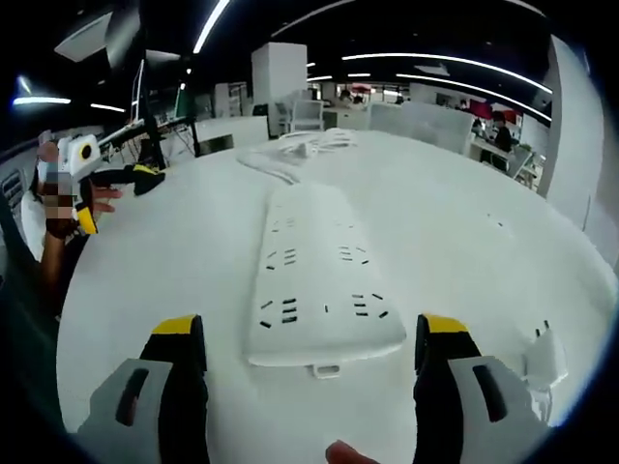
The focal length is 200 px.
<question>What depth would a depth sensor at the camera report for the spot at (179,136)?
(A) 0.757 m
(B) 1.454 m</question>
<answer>B</answer>
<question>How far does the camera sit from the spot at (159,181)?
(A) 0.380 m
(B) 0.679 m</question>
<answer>A</answer>
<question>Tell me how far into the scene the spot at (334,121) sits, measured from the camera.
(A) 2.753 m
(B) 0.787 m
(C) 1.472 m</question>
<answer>A</answer>
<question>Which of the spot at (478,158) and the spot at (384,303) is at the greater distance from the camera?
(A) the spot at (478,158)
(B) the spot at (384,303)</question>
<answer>A</answer>
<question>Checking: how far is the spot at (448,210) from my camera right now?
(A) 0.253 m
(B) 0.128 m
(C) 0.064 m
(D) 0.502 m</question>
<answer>A</answer>
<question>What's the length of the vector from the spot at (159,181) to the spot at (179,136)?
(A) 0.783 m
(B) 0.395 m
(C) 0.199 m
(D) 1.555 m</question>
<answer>D</answer>
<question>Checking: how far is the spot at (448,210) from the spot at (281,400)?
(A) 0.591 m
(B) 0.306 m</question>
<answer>B</answer>
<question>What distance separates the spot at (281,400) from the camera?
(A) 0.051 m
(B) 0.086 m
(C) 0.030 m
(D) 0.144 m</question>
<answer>B</answer>
